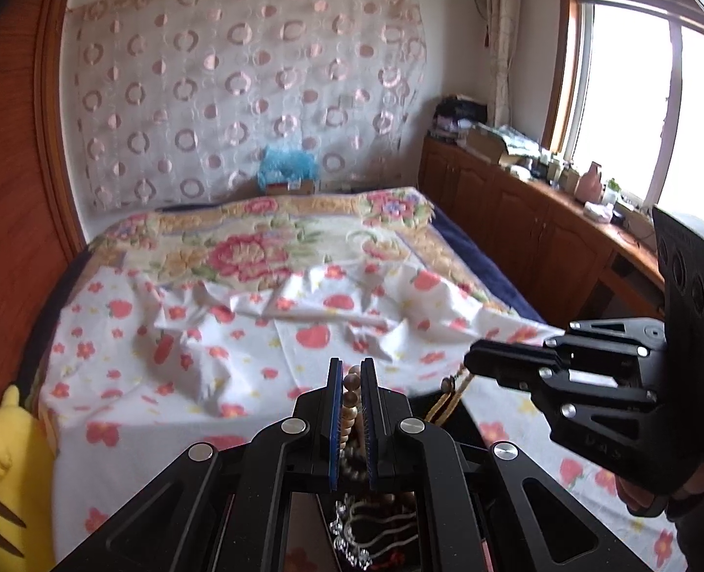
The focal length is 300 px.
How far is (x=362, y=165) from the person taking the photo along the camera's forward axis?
76.07 inches

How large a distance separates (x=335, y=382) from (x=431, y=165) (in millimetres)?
2158

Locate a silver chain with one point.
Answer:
(353, 542)

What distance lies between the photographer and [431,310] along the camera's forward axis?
2.329ft

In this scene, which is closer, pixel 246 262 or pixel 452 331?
pixel 452 331

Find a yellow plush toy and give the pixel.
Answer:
(1,478)

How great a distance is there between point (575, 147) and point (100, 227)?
311.2cm

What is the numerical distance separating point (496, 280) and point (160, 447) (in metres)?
1.021

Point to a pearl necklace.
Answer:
(349, 407)

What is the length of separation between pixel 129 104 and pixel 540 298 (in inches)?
99.40

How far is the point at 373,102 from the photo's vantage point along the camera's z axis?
5.505 ft

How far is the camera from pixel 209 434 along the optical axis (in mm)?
224

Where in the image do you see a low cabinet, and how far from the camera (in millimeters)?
(524, 224), 1325 millimeters

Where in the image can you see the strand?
[452, 407]

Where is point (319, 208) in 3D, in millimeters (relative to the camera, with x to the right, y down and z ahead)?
(-131, -318, 1204)

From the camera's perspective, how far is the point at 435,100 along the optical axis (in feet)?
5.897

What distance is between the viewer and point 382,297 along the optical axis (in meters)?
0.794

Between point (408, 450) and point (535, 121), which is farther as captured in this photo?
point (535, 121)

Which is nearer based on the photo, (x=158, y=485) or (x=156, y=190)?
(x=158, y=485)

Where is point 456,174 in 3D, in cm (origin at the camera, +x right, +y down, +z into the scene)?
(66.6, -71.6, 175.1)

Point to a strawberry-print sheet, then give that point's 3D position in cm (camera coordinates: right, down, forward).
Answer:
[235,351], at (-24.7, 13.9, 59.7)

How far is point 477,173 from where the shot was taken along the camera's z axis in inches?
61.87

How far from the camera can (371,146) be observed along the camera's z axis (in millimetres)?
1868
